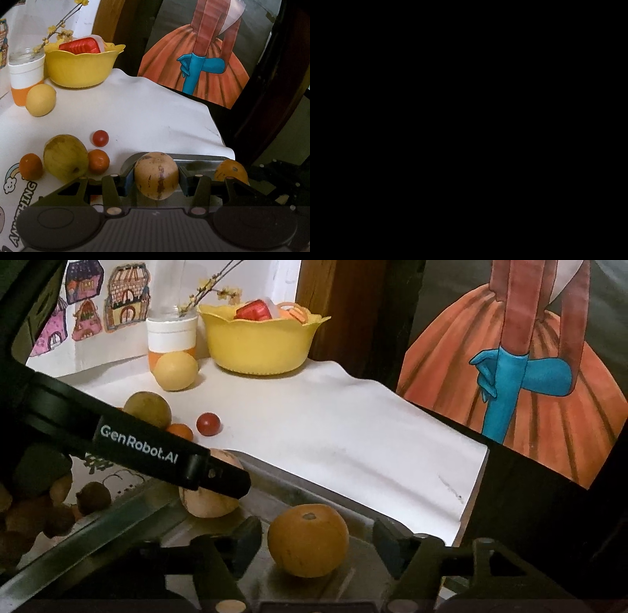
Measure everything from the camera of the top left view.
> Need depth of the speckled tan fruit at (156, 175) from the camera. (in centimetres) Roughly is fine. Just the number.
12
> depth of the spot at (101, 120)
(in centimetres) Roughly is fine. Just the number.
24
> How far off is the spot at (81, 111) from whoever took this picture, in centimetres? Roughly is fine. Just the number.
24
